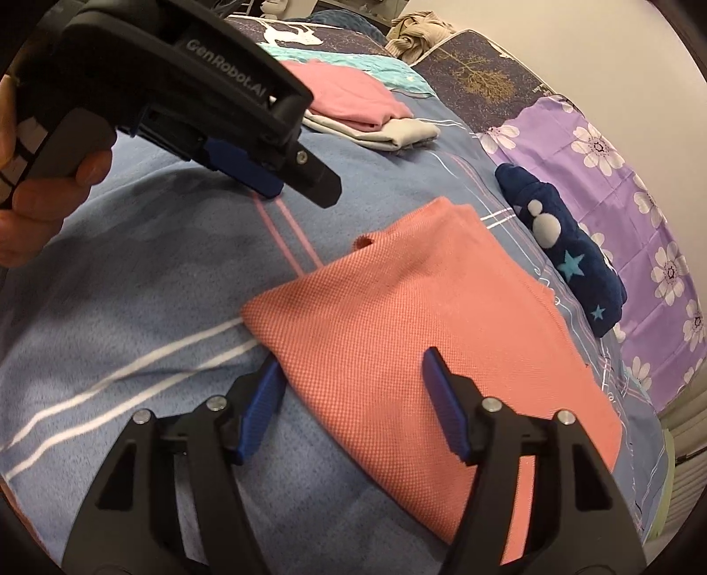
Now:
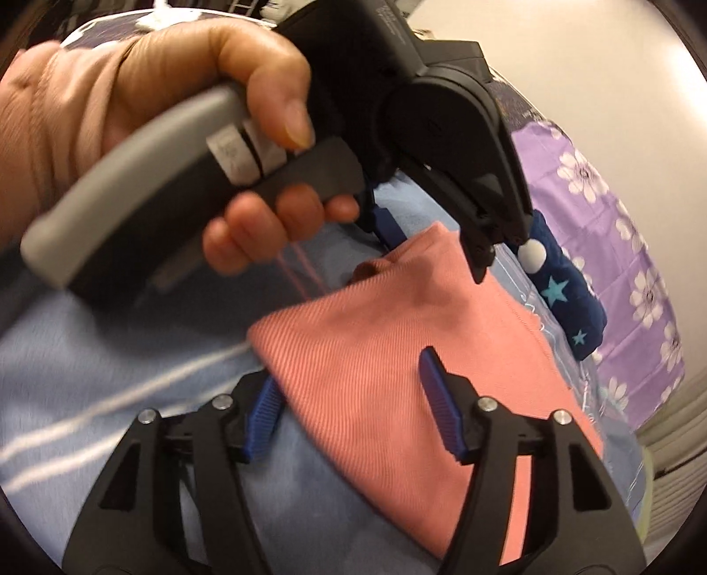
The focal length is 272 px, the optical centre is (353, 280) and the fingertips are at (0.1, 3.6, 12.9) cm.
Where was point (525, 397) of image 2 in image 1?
[539, 375]
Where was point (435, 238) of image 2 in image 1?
[438, 213]
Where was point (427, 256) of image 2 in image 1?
[431, 231]
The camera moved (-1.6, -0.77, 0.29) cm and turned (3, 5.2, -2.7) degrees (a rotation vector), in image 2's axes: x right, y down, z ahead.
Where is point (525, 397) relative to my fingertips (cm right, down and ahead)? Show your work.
In image 1: (539, 375)
Lens distortion: too large to triangulate
Depth by eye: about 17.3 cm
Right of the camera: about 13.9 cm
Down from the camera: about 9.5 cm
Offset = (right, down, depth) - fingertips = (13.9, 9.5, 17.3) - (0.1, 3.6, 12.9) = (13.8, 5.9, 4.4) cm
Between the fingers? no
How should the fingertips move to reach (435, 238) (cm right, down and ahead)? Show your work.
In image 1: (438, 213)
Lens distortion: small
Corrected for the turn = (438, 213) rotated by (-3, -5.2, 2.7) degrees = (413, 233)
Shift in x = 413 - 435 = -22 px
Pixels from centre = 413 - 353 = 60 px
Depth = (focal length * move right - pixels from centre * move ahead) / shift = (272 * (-1.6) - 60 * 0.29) / (-22) = (-435.2 - 17.4) / (-22) = -452.6 / (-22) = 20.6 cm
Right of the camera: about 6.4 cm
Down from the camera: about -3.3 cm
Offset = (right, down, depth) - fingertips = (6.4, -3.3, 20.6) - (0.1, 3.6, 12.9) = (6.3, -6.9, 7.7) cm
Between the fingers? no
